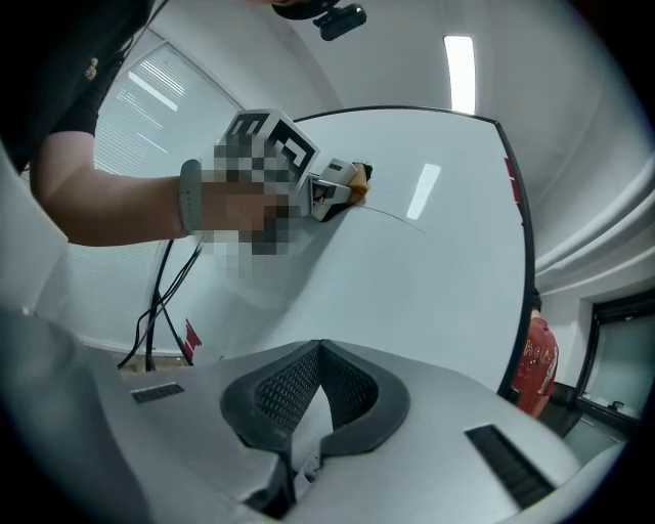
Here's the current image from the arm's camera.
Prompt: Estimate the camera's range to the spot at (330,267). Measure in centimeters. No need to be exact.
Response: In camera coordinates, the spot at (330,267) has a depth of 24 cm.

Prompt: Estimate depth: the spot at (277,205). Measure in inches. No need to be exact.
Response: From the lens, the spot at (277,205) is about 7 in away.

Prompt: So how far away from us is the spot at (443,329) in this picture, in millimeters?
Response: The estimated depth of the spot at (443,329) from the camera is 156 mm.

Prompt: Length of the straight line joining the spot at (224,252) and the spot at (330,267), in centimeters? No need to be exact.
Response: Straight-line distance, the spot at (224,252) to the spot at (330,267): 30 cm.

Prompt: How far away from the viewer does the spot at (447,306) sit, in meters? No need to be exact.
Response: The estimated depth of the spot at (447,306) from the camera is 0.16 m.

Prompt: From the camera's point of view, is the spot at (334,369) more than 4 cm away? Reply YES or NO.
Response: YES.

